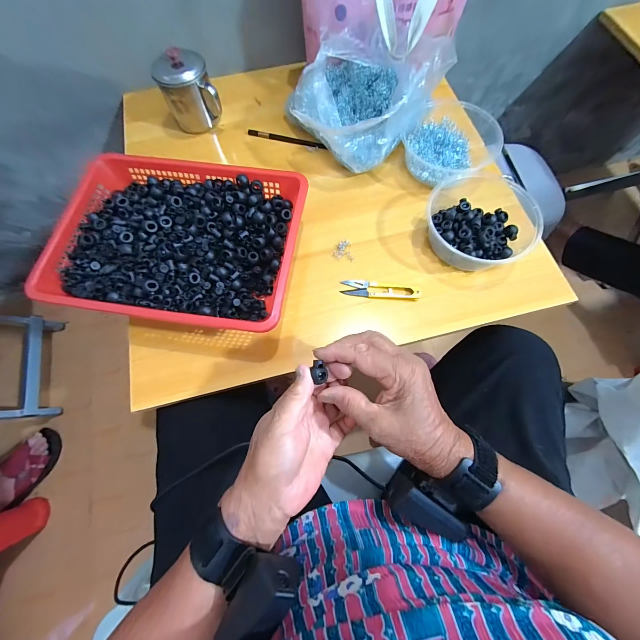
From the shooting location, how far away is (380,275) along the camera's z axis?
423 millimetres

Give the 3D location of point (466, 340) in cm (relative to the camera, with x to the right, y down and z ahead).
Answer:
(23.3, 3.3, 48.0)

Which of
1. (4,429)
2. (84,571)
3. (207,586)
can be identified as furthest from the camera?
(4,429)

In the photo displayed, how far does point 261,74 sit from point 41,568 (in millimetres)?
1177

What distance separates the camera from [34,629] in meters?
0.643

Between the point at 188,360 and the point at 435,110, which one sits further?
the point at 435,110

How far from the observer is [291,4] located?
561 mm

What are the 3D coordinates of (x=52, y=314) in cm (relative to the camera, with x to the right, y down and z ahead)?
(-83.8, -1.8, 94.6)

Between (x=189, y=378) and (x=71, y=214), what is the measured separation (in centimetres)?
26.2

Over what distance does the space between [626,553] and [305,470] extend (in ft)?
0.772

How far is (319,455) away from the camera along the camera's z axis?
28.4 cm

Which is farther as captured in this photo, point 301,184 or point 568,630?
point 301,184

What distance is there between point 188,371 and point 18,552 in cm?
80.0

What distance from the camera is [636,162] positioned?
1.101 m

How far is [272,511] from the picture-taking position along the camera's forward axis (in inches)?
9.49

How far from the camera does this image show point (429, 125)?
1.588ft

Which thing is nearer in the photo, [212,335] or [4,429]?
[212,335]

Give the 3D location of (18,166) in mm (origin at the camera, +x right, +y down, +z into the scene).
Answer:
(-651, -331, 651)

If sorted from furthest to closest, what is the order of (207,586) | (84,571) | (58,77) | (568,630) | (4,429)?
(4,429) > (84,571) > (58,77) > (207,586) > (568,630)

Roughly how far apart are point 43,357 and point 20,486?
0.341 metres

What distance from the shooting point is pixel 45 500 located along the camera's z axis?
779mm

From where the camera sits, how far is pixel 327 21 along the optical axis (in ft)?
1.521

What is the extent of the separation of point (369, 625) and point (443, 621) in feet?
0.151
